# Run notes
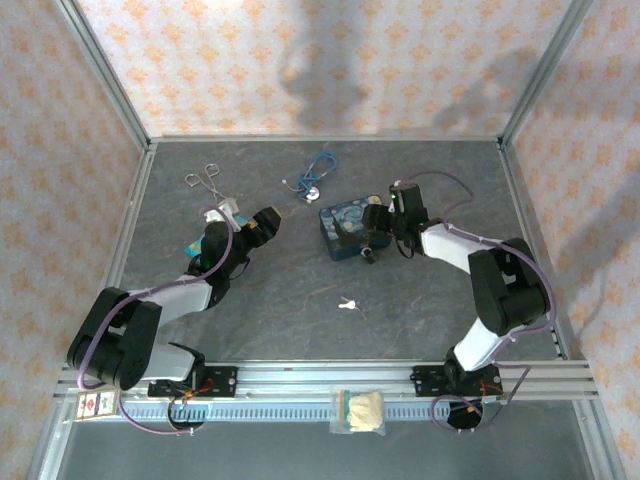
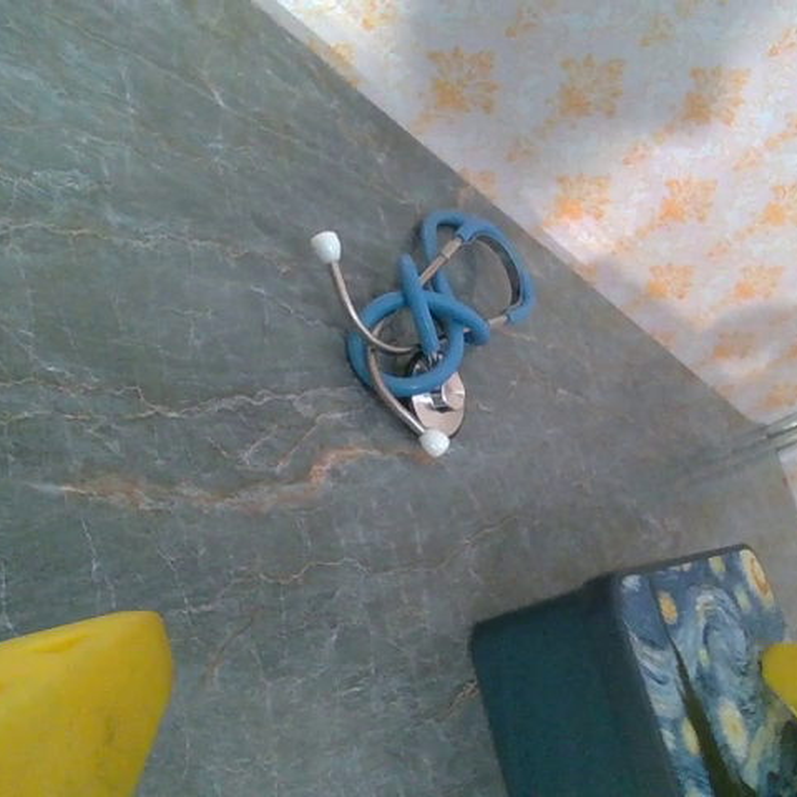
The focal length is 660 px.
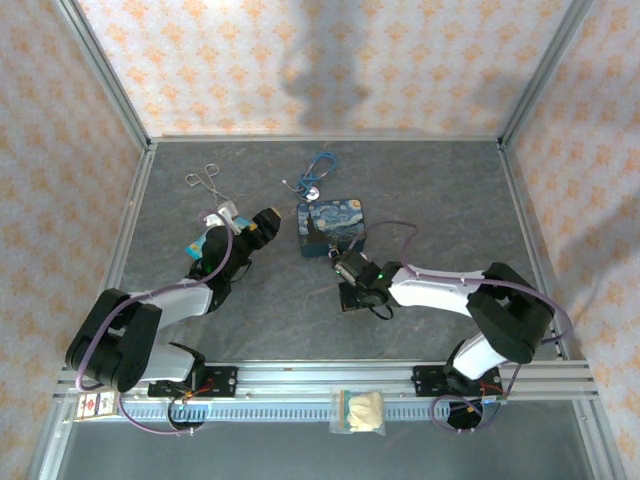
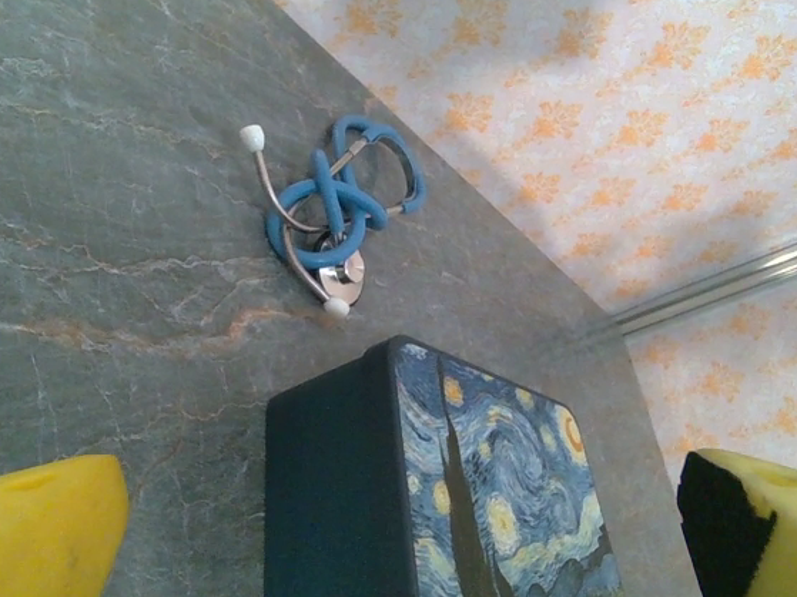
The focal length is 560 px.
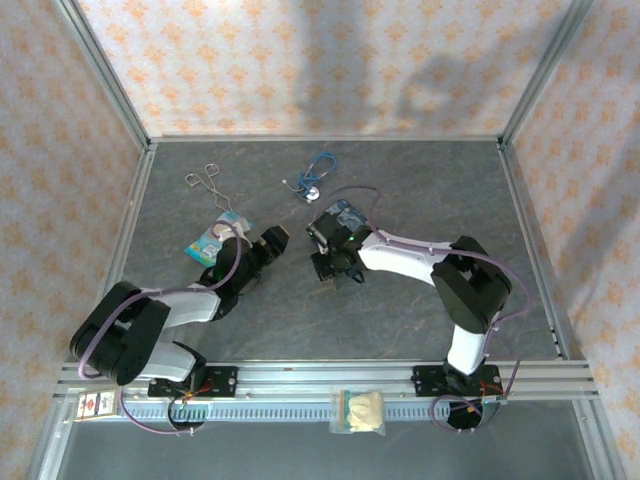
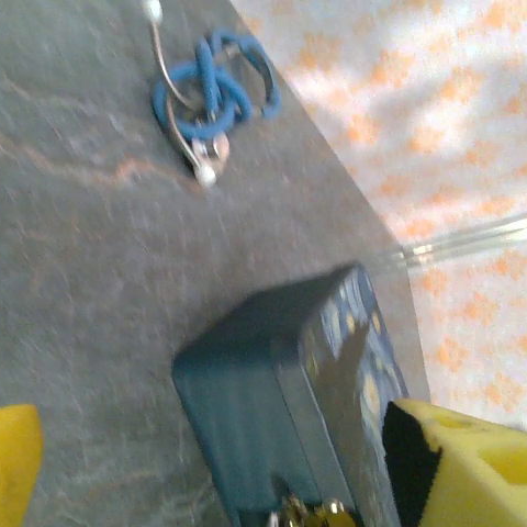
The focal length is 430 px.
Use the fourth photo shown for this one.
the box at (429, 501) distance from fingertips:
0.108 metres
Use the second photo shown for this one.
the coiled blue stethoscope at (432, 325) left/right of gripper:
left
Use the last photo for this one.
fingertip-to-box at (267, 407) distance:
0.098 metres
